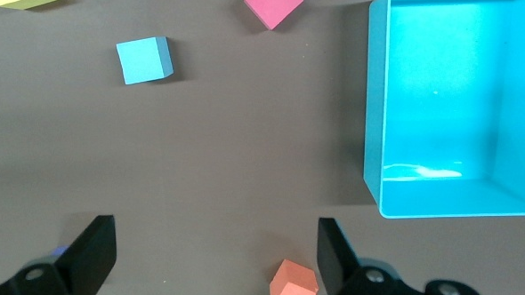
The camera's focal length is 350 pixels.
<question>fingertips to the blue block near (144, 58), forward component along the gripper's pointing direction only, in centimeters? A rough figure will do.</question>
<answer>33</answer>
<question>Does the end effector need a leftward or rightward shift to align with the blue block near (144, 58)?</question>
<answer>left</answer>
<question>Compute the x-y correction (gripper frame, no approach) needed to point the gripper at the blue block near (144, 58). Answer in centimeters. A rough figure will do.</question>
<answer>12 to the left; 8 up</answer>
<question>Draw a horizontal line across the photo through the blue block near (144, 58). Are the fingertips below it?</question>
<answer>yes</answer>
